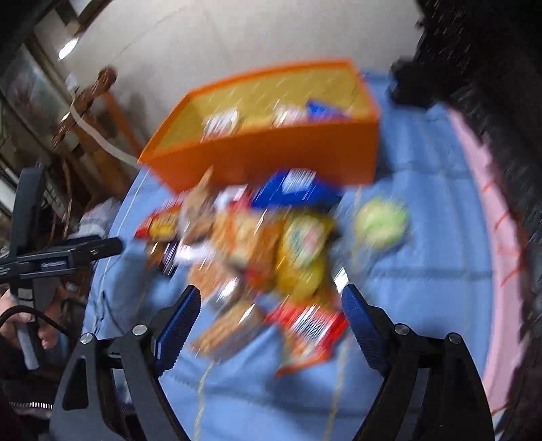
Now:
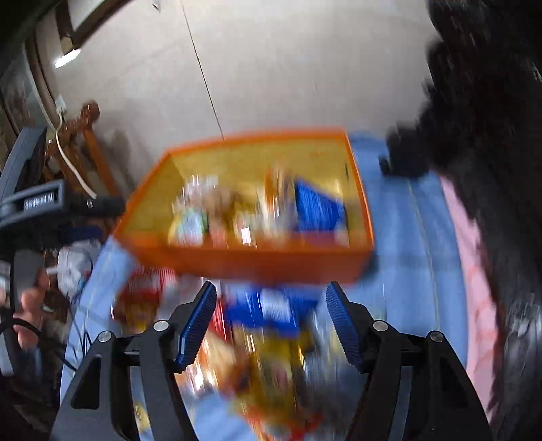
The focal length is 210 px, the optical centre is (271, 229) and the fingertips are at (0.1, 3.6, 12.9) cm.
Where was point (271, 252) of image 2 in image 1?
[291, 128]
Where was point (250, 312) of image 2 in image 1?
[275, 194]
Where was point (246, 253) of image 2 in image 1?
[269, 135]
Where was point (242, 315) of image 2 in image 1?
[267, 199]
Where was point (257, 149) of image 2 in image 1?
[272, 80]
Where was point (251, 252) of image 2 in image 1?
[273, 132]
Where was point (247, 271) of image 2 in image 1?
[269, 169]
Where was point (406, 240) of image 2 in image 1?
[417, 152]
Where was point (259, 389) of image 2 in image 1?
[287, 267]
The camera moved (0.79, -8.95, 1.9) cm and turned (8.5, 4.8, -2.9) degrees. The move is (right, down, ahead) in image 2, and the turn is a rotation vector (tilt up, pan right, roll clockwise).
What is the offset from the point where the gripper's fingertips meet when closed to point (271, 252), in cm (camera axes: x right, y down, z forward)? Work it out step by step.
Same point in image 1: (291, 128)
Lens distortion: too large to triangulate
Depth ≈ 19.7 cm
Right of the camera = (x - centre x) × depth / focal length = (271 - 271) × 19.7 / 210 = 0.0 cm
Down from the camera = (y - centre y) × depth / focal length = (252 - 229) × 19.7 / 210 = 2.2 cm
From the fingertips = (right, down, depth) - fingertips = (0.0, 2.2, 19.7) - (0.1, 3.6, 12.9) = (-0.1, -1.4, 6.8) cm
Would the fingertips close on that exact spot? no
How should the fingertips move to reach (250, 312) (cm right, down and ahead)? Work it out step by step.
Same point in image 1: (275, 194)
Lens distortion: small
Without the rotation = (275, 194) rotated by (-8.5, -4.8, 2.9) degrees = (258, 225)
Disparity in y = 225 - 312 = -87 px
Pixels from centre = 225 - 229 = -4 px
Depth = (focal length × move down - pixels from centre × move ahead) / disparity = (210 × (-8.95) - (-4) × 1.9) / (-87) = (-1879.5 - (-7.6)) / (-87) = -1871.9 / (-87) = 21.5 cm
Right of the camera ≈ -2.3 cm
Down from the camera ≈ 9.0 cm
From the fingertips = (right, down, depth) - fingertips = (-2.3, 9.0, 21.5) - (0.1, 3.6, 12.9) = (-2.4, 5.4, 8.6) cm
Would the fingertips close on that exact spot? no
